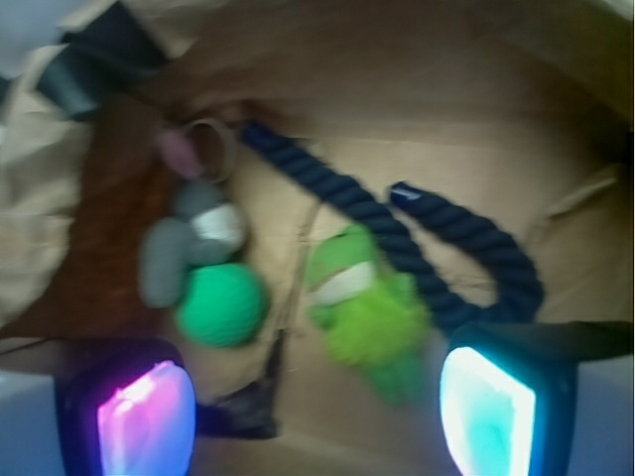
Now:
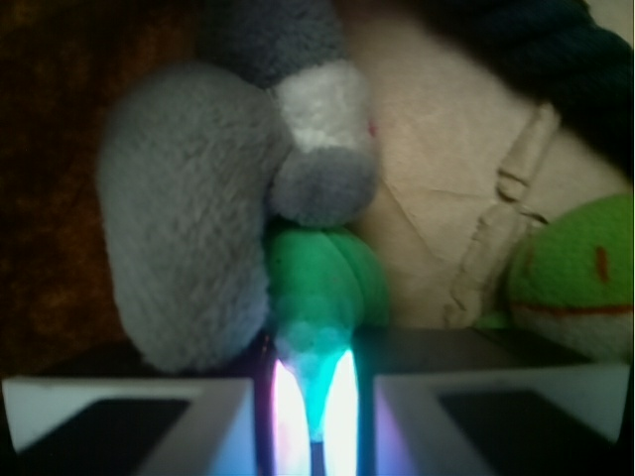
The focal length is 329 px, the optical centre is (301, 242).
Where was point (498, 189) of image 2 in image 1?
[297, 232]
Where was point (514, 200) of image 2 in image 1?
[301, 236]
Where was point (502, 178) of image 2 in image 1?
[298, 228]
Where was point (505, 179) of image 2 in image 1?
[299, 228]
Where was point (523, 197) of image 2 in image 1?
[308, 235]
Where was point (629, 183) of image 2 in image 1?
[355, 223]
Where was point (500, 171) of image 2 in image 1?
[297, 224]
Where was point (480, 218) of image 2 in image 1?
[292, 246]
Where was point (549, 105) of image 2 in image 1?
[314, 194]
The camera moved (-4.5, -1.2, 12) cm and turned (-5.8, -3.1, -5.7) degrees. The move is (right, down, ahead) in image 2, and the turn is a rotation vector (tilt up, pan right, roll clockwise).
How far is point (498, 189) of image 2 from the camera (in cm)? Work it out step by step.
Match in image 1: (297, 232)
Lens distortion: small
Corrected for the turn = (297, 232) rotated by (5.8, 3.1, 5.7) degrees = (318, 199)
Shift in x = 318 - 498 = -180 px
Pixels from centre = 318 - 301 = 17 px
Depth = (focal length * move right - pixels from centre * move ahead) / shift = (329 * (-4.5) - 17 * 12) / (-180) = (-1480.5 - 204) / (-180) = -1684.5 / (-180) = 9.4 cm
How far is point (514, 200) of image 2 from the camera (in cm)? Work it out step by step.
Match in image 1: (301, 236)
Lens distortion: too large to triangulate
Depth: about 8.9 cm
